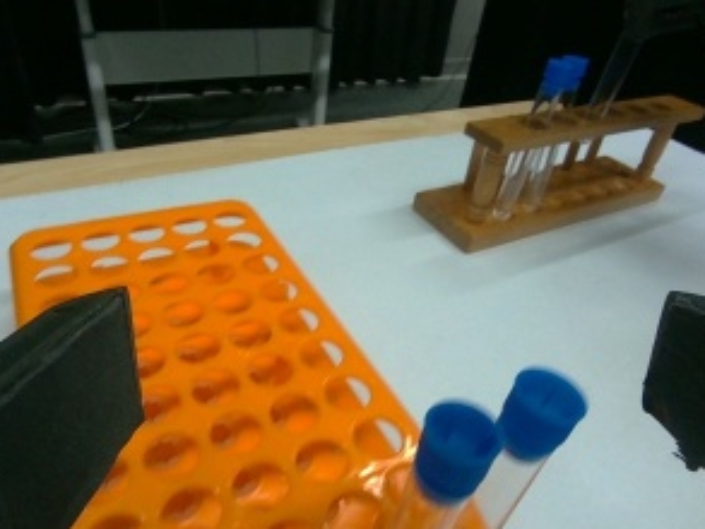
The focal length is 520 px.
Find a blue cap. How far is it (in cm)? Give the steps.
Position in the image: (544, 402)
Opposite edges: (508, 451), (564, 376)
Span in the image = √((564 − 508)² + (451 − 376)²) = 94 px
True span ≈ 2.2 cm
Distance = focal length × true span / span in the image = 520 × 2.2 / 94 = 12.2 cm
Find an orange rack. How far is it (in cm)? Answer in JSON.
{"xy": [251, 486], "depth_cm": 17.7}
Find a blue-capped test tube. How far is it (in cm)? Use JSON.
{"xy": [460, 438], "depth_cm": 11.0}
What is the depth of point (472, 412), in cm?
11.1
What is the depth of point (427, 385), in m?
0.275
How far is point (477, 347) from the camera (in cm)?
30.2
